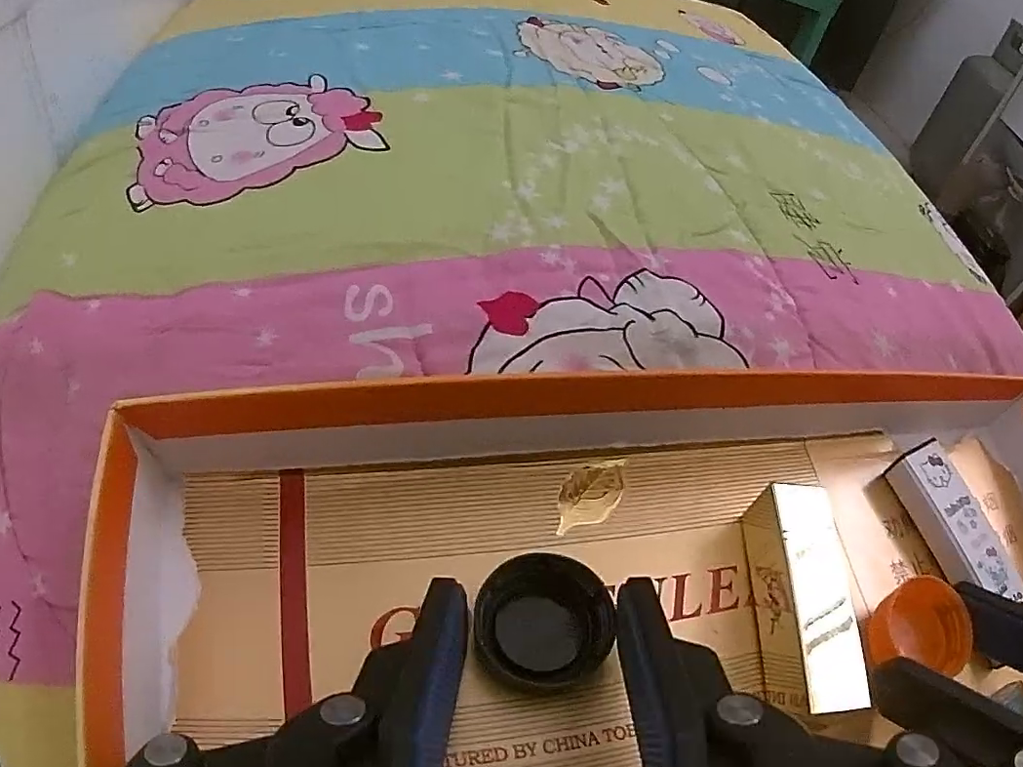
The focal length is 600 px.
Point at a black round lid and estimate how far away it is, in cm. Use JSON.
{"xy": [544, 615], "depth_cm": 12.8}
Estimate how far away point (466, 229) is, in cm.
19.7
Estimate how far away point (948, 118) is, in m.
1.163
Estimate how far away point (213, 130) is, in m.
0.212
